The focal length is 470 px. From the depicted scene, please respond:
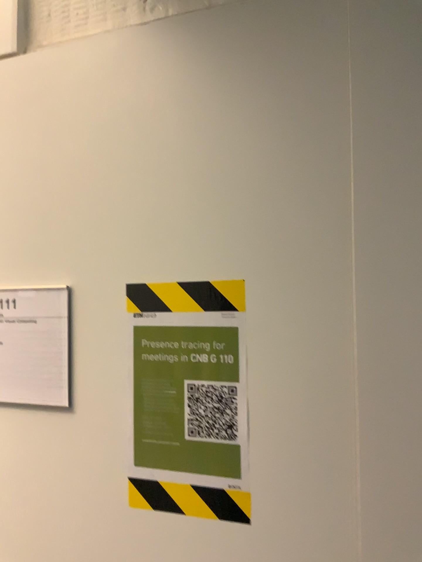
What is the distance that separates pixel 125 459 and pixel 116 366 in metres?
0.15

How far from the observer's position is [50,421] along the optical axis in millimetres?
846

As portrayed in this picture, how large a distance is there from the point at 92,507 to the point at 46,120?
694 mm

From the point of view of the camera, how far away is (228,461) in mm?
729

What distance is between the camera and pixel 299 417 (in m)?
0.69

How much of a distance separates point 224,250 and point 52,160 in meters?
0.37

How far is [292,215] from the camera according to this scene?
0.70 meters

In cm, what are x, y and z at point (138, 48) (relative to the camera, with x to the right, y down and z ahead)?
(-12, -39, 80)

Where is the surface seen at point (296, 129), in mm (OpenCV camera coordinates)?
(130, -218, 704)

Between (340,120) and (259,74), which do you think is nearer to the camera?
(340,120)

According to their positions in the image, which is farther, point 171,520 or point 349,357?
point 171,520

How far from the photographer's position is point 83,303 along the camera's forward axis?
2.72 ft

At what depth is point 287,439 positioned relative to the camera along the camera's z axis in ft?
2.29

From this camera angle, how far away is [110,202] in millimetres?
814

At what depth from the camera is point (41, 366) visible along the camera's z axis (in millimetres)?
849

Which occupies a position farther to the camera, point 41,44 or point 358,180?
point 41,44

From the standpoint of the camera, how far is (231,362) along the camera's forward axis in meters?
0.73

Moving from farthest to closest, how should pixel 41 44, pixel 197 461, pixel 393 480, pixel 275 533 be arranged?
pixel 41 44, pixel 197 461, pixel 275 533, pixel 393 480

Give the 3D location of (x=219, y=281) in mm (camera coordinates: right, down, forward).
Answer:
(15, 10, 738)

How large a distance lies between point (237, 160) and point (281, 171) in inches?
2.9

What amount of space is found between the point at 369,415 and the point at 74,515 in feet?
1.77

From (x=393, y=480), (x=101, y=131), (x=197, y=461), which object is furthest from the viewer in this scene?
(x=101, y=131)

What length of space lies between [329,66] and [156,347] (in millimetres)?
507
